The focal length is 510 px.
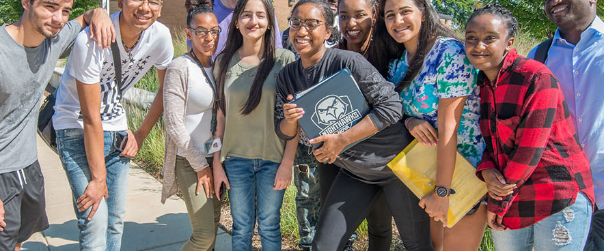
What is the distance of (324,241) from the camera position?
2.65 metres

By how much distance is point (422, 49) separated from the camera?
2660 mm

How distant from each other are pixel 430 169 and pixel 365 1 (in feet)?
3.61

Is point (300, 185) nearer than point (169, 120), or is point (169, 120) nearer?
point (169, 120)

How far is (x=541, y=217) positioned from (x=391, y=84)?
35.1 inches

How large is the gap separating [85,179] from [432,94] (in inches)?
73.8

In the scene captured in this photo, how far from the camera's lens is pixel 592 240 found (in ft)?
8.90

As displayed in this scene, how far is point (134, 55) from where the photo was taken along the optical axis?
293 centimetres

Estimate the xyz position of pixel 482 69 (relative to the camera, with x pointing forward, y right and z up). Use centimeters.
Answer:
(234, 78, 24)

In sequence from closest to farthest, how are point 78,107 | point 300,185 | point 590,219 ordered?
1. point 590,219
2. point 78,107
3. point 300,185

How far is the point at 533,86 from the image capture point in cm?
218

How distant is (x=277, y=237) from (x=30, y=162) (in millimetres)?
1433

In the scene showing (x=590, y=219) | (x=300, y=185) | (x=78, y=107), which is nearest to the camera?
(x=590, y=219)

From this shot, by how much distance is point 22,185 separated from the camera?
239 centimetres

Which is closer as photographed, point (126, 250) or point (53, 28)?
point (53, 28)

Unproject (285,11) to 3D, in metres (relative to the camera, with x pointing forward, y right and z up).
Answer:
(35.58, -1.16, 7.87)

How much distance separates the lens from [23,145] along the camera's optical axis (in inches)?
94.6

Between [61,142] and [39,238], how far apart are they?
5.99 ft

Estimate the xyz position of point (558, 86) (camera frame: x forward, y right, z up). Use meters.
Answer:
(2.21, 1.03, 0.16)

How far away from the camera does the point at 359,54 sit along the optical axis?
2736mm

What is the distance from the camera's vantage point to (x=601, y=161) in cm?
244

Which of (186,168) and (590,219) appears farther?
(186,168)

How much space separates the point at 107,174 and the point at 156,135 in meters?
3.73
